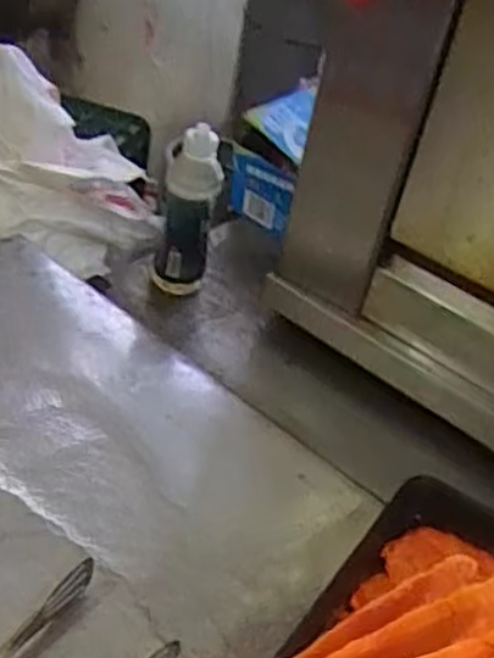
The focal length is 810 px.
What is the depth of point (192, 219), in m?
1.03
